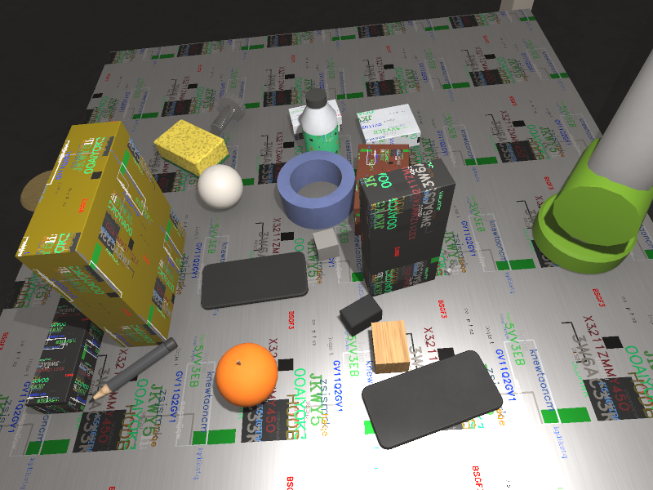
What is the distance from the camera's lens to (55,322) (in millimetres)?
558

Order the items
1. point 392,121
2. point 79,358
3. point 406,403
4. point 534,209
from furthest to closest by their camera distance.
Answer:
point 392,121, point 534,209, point 79,358, point 406,403

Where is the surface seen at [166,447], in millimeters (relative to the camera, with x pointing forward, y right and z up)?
(501, -178, -225)

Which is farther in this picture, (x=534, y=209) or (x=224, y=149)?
(x=224, y=149)

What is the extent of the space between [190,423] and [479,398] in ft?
1.071

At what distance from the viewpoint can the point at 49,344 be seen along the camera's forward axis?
541 mm

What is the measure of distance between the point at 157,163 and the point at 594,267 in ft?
2.219

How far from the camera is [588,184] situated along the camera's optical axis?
489 mm

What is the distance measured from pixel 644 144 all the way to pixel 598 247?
0.164 m

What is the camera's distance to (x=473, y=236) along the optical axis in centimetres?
62.7

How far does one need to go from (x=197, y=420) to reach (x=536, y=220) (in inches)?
19.57

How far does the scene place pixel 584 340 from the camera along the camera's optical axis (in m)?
0.529

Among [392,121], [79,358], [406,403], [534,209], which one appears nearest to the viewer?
[406,403]

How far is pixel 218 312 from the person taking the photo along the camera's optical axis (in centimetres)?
59.3

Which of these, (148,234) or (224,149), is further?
(224,149)

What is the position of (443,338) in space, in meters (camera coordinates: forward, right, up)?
(0.546, 0.142, -0.114)

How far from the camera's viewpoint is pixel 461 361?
0.520m

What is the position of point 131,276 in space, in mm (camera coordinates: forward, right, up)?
(494, -215, -35)

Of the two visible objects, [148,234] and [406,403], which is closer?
[406,403]

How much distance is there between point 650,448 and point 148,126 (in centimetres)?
86.5

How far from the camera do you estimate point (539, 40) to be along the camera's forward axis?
2.865ft

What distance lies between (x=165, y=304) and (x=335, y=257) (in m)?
0.233

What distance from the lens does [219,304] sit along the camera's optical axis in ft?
1.936
